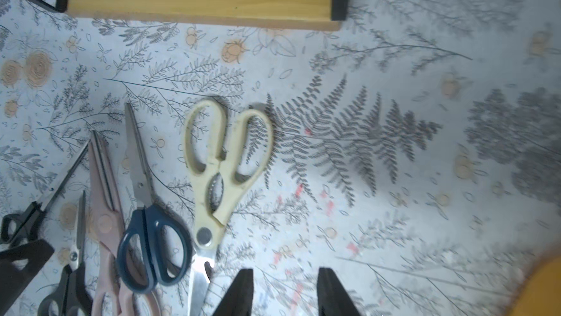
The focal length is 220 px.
Prompt: Is the pink scissors at (108, 223) sitting left or right of the fingertips?
A) right
B) left
Response: B

Prompt: Is the black scissors at (69, 296) sitting left or right of the fingertips?
A) left
B) right
Response: A

Prompt: Teleop question: on the wrist feed, do I drive up or down to aim at the black scissors at (69, 296)?
A) up
B) down
Response: B

